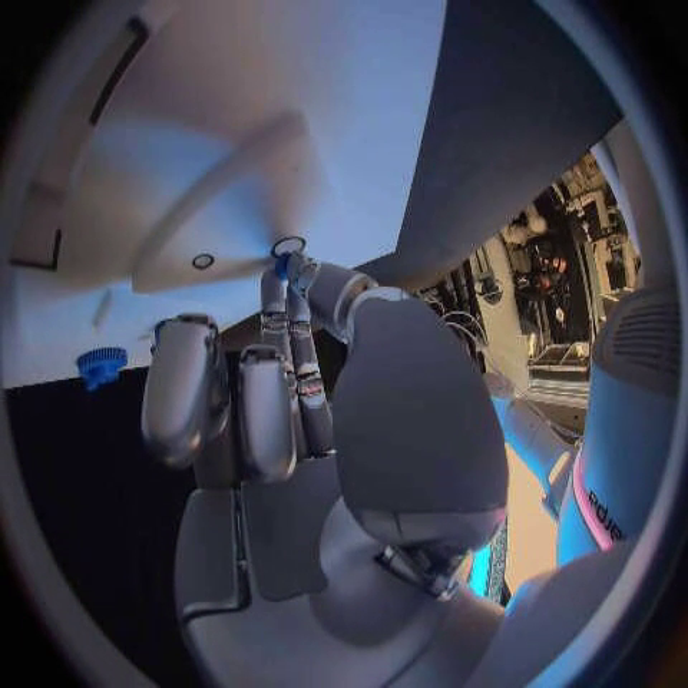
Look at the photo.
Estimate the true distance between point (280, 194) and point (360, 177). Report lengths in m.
0.040 m
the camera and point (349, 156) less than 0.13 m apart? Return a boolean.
true
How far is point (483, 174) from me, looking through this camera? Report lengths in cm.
9.6 cm
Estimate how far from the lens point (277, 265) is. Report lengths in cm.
12.4 cm
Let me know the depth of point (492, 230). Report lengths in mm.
208 mm
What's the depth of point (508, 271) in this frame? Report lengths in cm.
174.5 cm
